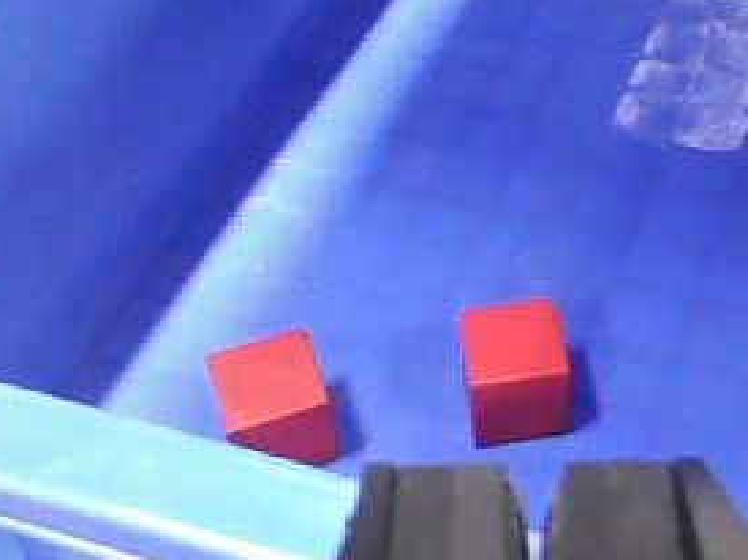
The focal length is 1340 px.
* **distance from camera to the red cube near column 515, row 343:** 46.6 cm
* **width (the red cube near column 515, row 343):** 3.5 cm
